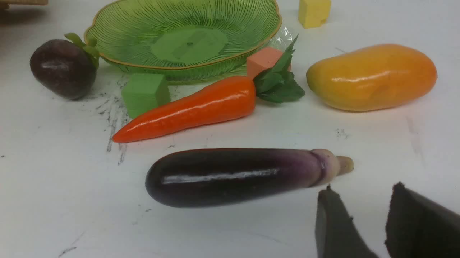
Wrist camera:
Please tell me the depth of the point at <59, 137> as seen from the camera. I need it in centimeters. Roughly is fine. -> 33 centimeters
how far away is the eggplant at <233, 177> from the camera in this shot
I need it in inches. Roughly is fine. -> 9 inches
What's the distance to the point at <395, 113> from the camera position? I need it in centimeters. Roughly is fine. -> 33 centimeters
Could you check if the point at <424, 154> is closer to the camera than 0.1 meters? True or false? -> false
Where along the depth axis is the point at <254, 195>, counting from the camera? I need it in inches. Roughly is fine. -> 10 inches
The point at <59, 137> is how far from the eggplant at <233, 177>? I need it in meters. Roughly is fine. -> 0.20 meters
